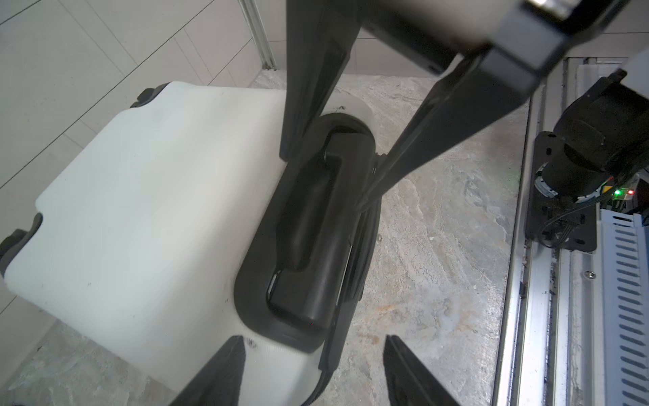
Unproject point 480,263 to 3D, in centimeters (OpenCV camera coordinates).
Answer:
(23.2, 7.5, 32.5)

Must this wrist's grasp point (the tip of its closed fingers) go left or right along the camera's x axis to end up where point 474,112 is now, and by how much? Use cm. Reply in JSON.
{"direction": "right", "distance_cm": 5.6}

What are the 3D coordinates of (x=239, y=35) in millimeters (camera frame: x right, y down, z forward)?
(-221, -447, 630)

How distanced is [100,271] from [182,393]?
162 mm

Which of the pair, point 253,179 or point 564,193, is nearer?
point 253,179

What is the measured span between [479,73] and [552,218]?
14.44 inches

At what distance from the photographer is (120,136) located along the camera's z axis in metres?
0.251

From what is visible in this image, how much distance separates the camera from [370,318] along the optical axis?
32.0cm

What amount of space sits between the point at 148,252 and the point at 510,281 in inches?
16.28

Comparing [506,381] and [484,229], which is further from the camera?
[484,229]

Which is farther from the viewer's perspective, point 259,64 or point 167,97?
point 259,64

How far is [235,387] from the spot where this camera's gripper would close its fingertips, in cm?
3.5

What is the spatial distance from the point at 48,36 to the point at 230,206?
48.2cm

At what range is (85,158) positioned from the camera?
0.242 meters

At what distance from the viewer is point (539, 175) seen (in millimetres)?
359

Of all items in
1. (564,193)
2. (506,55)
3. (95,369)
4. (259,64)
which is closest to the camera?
(506,55)

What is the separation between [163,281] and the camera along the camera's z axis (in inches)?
5.95

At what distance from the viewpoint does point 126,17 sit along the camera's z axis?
430 millimetres

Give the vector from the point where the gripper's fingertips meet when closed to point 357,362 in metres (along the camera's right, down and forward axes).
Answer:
(0.050, 0.141, 0.205)

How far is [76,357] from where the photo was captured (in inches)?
15.59

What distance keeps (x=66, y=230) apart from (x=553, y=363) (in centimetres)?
51.2

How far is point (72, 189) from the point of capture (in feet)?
0.720

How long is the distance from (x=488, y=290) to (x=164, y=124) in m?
0.444

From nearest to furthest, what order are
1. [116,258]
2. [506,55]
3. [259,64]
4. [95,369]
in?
[506,55], [116,258], [95,369], [259,64]

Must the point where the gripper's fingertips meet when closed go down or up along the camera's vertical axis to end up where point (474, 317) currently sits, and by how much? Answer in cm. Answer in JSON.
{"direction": "down", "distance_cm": 8.4}

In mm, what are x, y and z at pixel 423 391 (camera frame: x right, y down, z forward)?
(29, 47, 62)

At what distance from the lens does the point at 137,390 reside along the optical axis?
1.137 feet
